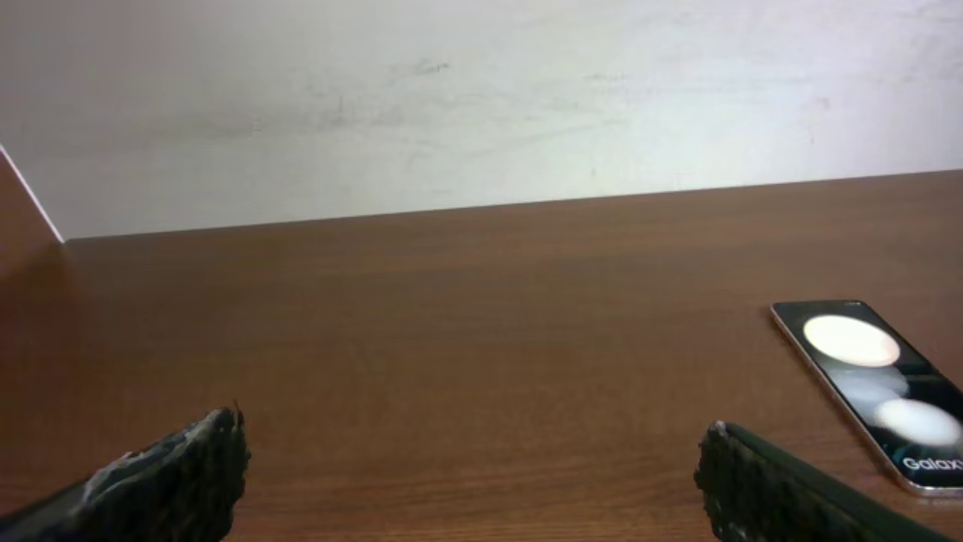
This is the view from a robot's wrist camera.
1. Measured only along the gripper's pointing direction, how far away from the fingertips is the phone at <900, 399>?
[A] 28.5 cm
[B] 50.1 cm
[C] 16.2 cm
[C]
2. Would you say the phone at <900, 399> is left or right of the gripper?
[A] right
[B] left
[A]
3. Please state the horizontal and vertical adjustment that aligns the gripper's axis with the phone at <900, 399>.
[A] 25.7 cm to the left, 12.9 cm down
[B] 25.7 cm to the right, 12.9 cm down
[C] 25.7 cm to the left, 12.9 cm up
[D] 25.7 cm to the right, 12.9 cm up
[B]
